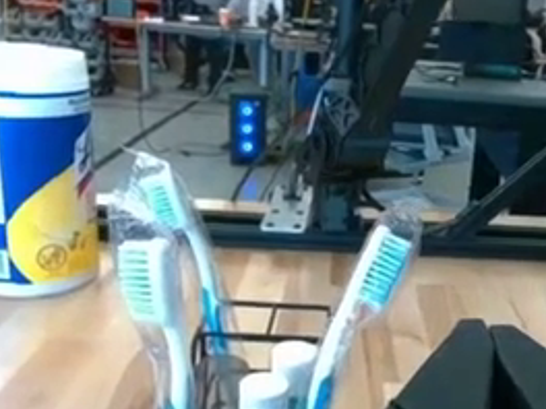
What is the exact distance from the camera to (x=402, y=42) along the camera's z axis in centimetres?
62.2

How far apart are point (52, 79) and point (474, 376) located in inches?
24.33

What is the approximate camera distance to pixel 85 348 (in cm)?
60.5

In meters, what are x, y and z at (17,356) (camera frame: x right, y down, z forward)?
(-0.201, 0.124, 0.595)

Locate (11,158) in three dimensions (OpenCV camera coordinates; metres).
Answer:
(-0.222, -0.039, 0.653)

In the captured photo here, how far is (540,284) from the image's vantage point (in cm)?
74.2

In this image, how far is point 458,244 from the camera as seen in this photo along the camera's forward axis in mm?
838

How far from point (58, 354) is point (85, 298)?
0.111 metres

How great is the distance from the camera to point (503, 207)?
843mm

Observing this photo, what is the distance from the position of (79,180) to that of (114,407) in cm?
25.5

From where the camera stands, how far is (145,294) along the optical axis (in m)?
0.248

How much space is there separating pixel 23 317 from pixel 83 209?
11.5 centimetres

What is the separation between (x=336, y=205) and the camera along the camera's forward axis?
825 mm

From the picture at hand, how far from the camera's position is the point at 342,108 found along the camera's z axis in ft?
2.321

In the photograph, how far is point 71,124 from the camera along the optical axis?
667 mm

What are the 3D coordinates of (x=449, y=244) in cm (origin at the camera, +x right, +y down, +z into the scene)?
(22.7, 5.2, 84.1)

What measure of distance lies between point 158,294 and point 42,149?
44.7 cm
